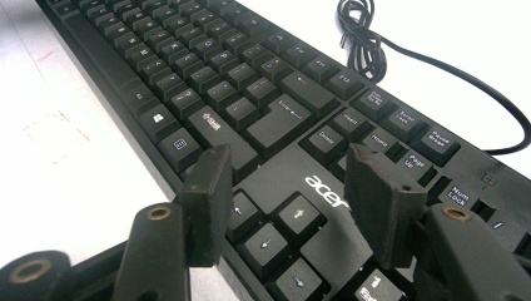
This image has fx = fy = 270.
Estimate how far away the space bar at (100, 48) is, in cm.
19.1
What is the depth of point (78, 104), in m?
0.186
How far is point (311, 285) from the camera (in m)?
0.103
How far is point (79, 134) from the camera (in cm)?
17.1
